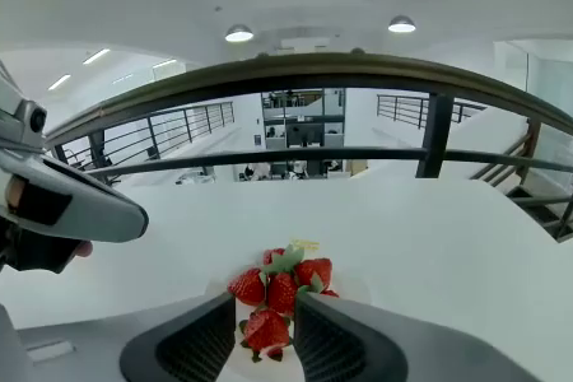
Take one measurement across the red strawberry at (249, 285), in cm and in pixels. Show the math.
Physical span ≈ 2.7 cm
Opposite edges: (240, 276), (262, 299)
Span in the image = √((262 - 240)² + (299 - 276)²) = 32 px
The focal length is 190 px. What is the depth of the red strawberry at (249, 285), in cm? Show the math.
Depth = focal length × physical span / span in the image = 190 × 2.7 / 32 = 16.0 cm
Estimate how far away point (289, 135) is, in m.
7.208
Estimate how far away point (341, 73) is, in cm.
36.5
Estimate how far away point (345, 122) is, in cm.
675.5
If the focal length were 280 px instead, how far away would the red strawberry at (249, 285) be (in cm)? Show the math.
Depth = focal length × physical span / span in the image = 280 × 2.7 / 32 = 23.6 cm
